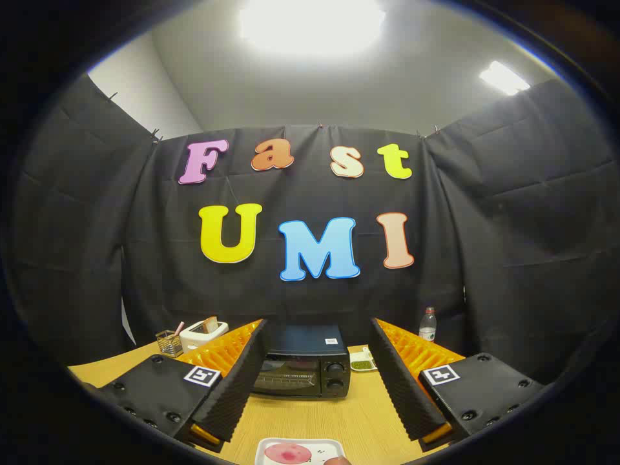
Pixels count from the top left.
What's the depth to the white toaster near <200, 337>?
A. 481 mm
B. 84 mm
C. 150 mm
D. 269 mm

A

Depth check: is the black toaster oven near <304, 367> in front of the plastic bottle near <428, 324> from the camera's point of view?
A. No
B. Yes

B

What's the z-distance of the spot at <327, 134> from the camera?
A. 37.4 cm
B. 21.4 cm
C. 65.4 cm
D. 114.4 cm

D

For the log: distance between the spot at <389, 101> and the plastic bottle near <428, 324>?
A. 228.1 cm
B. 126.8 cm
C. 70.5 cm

A

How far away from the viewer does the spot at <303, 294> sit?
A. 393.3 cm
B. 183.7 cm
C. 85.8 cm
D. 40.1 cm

C

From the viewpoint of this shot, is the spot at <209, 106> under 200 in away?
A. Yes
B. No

A

